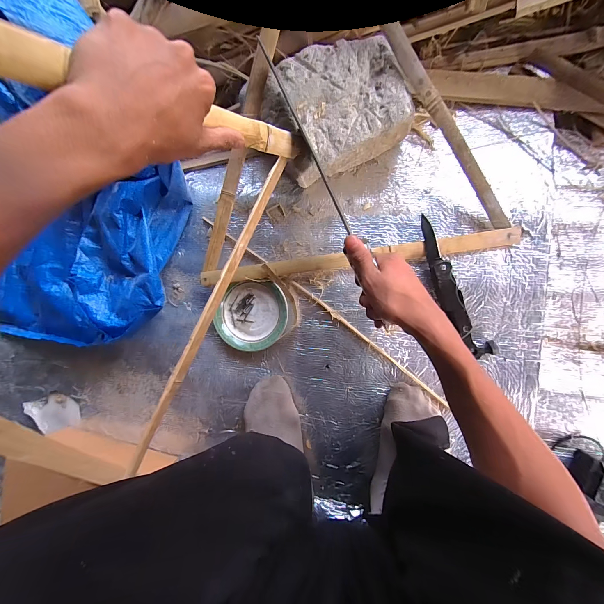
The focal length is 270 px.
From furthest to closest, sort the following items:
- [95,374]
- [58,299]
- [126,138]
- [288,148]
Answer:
1. [95,374]
2. [58,299]
3. [288,148]
4. [126,138]

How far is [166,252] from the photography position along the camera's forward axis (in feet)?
1.538

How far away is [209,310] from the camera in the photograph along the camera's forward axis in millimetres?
352

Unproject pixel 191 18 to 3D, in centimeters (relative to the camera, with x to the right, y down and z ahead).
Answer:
(-15.7, -40.5, 38.5)

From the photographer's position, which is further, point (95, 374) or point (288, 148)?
point (95, 374)

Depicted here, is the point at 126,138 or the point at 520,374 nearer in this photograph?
the point at 126,138

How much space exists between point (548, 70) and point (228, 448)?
2.211 ft

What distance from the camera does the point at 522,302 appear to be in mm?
399

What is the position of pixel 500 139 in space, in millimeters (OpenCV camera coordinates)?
(303, -248, 411)

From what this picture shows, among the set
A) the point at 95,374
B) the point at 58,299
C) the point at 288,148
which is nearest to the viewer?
the point at 288,148

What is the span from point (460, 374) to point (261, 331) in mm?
307

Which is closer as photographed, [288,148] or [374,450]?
[288,148]

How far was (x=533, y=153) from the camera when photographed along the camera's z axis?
0.402 meters

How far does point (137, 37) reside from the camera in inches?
7.45

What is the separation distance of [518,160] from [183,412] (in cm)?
69.0

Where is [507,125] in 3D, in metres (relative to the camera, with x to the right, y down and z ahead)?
(0.315, -0.270, 0.413)

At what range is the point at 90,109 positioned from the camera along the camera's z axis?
0.569 feet

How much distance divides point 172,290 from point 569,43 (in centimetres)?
73.5

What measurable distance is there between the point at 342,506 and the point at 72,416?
21.62 inches

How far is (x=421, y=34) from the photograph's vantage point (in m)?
0.410

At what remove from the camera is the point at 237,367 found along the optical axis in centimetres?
48.5

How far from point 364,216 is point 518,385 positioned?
0.343 metres

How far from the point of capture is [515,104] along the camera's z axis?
40.6 cm
